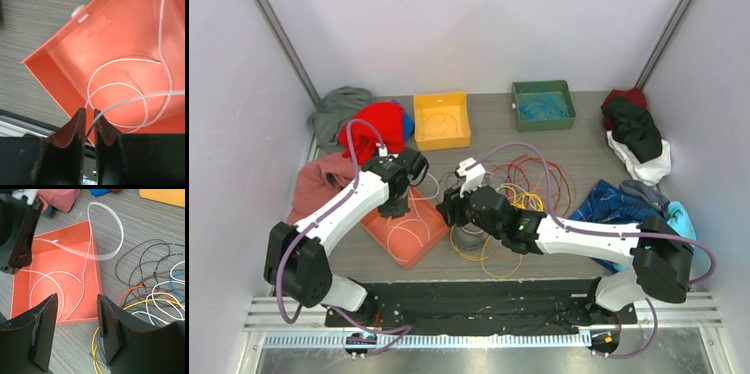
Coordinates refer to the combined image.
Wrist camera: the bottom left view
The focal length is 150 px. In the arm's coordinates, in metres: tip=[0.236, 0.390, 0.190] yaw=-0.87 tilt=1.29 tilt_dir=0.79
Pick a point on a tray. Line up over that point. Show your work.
Tray: at (57, 254)
Spot straight below the gripper: (104, 322)
Error right in the picture ≈ -0.109 m
Error up in the picture ≈ 0.169 m
Picture right, in the arm's axes = (cos(yaw), sin(yaw)) = (cos(-0.87), sin(-0.87)) = (0.645, -0.764)
Picture up, in the arm's axes = (-sin(yaw), cos(yaw)) = (0.764, 0.645)
Move = error right × picture right + error up × picture up = -0.109 × (0.645, -0.764) + 0.169 × (0.764, 0.645) = (0.059, 0.192) m
Goal = tip + move = (0.236, 0.390) + (0.059, 0.192) = (0.295, 0.582) m
Length of the move = √(0.059² + 0.192²) = 0.201 m
Lined up already (within 0.02 m)? 0.201 ≥ 0.02, so no
